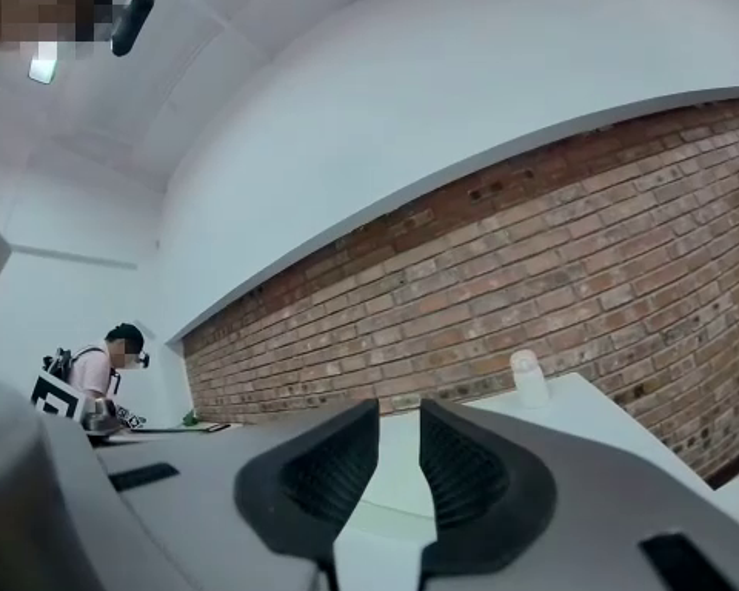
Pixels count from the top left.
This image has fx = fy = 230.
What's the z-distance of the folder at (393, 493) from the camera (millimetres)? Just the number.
349

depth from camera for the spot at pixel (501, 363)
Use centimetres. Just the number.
60.6

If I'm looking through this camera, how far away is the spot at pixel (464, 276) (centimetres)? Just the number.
68.0

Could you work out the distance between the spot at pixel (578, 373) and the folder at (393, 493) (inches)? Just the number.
22.8

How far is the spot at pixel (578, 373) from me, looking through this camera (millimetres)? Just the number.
489

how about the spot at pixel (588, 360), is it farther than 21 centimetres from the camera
Yes

